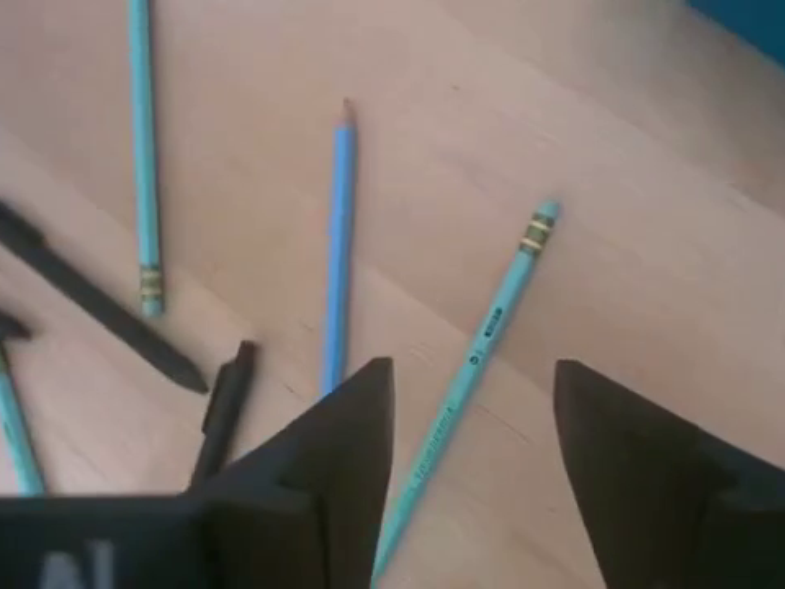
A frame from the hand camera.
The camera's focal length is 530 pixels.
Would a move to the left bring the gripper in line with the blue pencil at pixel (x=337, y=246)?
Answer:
Yes
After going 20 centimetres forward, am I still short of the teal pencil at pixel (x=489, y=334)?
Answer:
No
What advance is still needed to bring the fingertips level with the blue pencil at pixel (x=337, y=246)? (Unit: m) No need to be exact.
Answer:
0.10 metres
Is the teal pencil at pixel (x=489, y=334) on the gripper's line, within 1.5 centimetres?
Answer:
No
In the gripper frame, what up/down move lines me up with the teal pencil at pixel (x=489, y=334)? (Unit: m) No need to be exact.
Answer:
0.03 metres down
